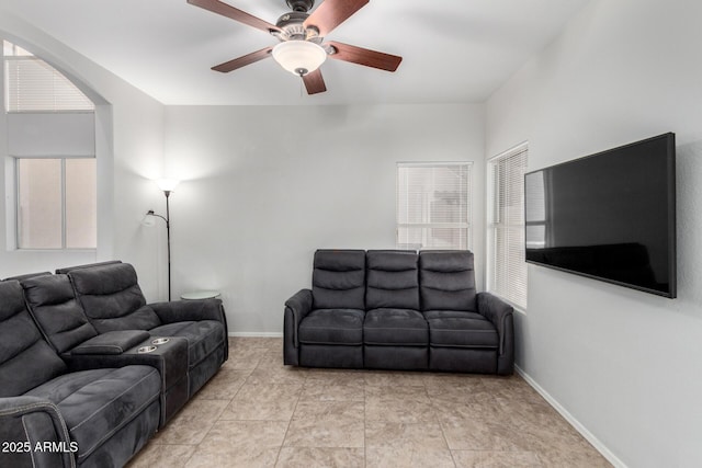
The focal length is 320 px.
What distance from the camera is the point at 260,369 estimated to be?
315 centimetres

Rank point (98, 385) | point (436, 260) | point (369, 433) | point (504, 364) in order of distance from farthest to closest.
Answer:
1. point (436, 260)
2. point (504, 364)
3. point (369, 433)
4. point (98, 385)

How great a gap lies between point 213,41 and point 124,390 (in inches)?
99.4

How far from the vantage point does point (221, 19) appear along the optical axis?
89.0 inches

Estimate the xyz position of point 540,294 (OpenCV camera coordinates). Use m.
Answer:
(1.58, 0.51, 2.71)

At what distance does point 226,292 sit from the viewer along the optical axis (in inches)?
160

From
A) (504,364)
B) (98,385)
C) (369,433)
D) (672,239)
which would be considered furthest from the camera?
(504,364)

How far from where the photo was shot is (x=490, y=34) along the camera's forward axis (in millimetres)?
2457

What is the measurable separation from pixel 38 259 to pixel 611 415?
228 inches

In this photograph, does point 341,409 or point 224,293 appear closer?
point 341,409

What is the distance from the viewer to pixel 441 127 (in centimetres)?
396

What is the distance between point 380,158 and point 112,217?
291 centimetres

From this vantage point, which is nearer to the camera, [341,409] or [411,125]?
[341,409]

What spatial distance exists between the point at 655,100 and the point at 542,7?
39.7 inches

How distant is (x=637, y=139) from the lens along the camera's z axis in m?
1.74

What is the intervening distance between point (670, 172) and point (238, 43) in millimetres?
2883

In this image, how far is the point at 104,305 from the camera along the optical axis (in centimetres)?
258

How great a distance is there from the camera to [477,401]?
2582 mm

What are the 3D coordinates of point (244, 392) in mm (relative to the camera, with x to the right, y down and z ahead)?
(-898, 1336, 2717)

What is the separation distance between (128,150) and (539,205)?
13.0ft

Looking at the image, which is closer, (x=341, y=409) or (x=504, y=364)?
(x=341, y=409)

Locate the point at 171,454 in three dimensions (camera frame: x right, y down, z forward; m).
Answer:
(-1.10, 1.35, 1.98)

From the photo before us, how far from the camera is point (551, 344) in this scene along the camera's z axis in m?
2.56
